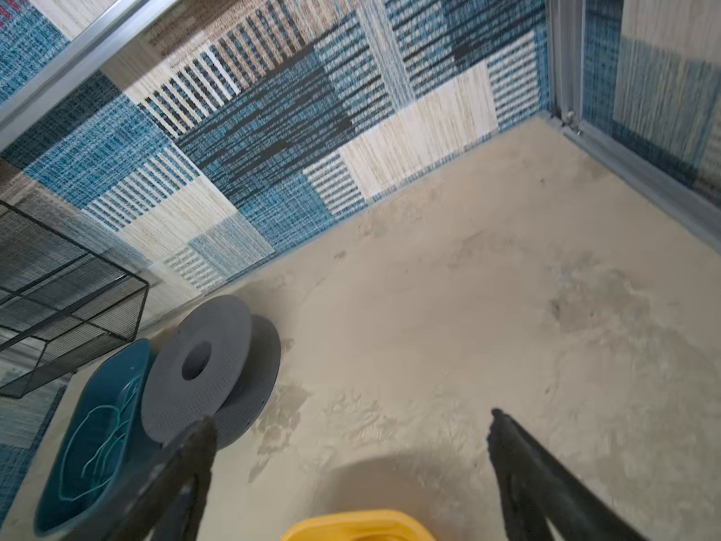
How much reach is still needed along the approach axis to get level with the yellow bin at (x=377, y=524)?
a: 73 mm b: 124 mm
-> a
What's the approach-axis offset to the dark grey perforated spool at (x=203, y=345) from the fingertips?
a: 181 mm b: 309 mm
-> b
gripper has to go right for the dark grey perforated spool at (x=203, y=345)?
a: Yes b: No
-> b
Operator check: the yellow bin left or right of TCP?
a: right b: left
-> a
How far should the fingers shift up or down, in the wrist frame, to be in line with the yellow bin?
a: 203 mm down b: 203 mm up
-> a
